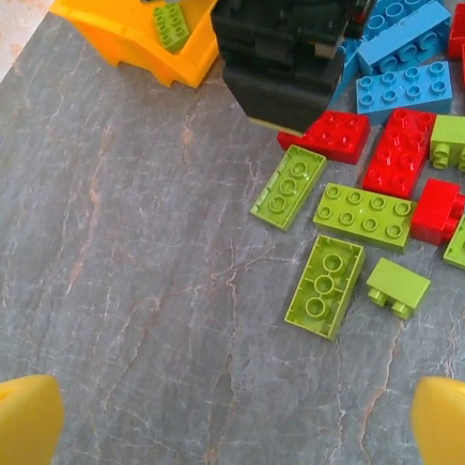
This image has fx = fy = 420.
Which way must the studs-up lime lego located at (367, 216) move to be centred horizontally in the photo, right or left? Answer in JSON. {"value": "left"}
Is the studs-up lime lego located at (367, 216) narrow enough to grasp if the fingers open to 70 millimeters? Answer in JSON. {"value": true}
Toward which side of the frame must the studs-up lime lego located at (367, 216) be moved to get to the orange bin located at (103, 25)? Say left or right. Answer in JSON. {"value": "left"}
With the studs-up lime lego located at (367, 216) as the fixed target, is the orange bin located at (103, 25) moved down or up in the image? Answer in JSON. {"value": "down"}
